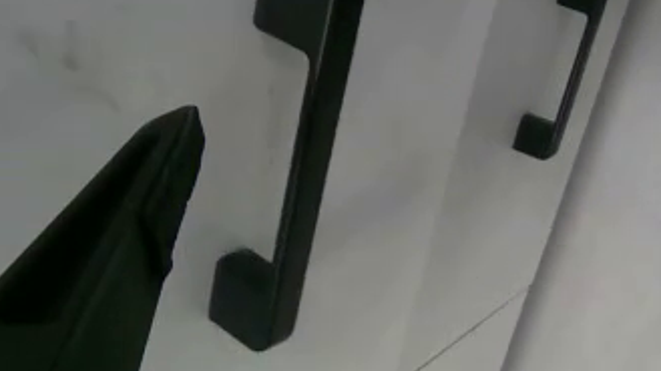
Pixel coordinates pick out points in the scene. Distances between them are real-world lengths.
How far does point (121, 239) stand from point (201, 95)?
0.189 ft

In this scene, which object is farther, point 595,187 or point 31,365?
point 595,187

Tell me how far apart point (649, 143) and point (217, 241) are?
0.437m

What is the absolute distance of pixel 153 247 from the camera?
10.7 cm

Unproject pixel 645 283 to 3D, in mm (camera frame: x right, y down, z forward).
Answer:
(265, 83, 530)

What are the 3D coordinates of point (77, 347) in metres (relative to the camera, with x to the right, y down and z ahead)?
(-0.029, 0.019, 0.083)

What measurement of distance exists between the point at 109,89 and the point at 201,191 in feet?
0.115

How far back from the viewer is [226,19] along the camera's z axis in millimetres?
141

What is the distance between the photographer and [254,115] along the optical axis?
0.158 metres

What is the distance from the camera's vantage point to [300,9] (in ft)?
0.471

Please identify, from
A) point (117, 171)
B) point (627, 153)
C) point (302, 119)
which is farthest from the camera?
point (627, 153)

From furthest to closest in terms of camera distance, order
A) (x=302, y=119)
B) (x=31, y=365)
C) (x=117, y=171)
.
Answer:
(x=302, y=119) > (x=117, y=171) > (x=31, y=365)

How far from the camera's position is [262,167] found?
167mm

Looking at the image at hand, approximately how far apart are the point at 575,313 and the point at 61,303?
56.0 centimetres

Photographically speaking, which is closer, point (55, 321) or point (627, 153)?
point (55, 321)

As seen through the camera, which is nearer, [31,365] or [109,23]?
[31,365]

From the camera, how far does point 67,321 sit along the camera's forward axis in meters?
0.083

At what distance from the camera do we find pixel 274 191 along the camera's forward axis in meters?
0.174

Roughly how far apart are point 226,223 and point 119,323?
7.4cm

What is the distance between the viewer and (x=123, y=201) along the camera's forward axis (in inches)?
4.00

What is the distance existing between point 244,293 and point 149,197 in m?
0.076

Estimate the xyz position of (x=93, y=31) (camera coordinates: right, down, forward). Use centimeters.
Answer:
(-4.2, -2.8, 12.4)

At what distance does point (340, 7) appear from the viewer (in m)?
0.145
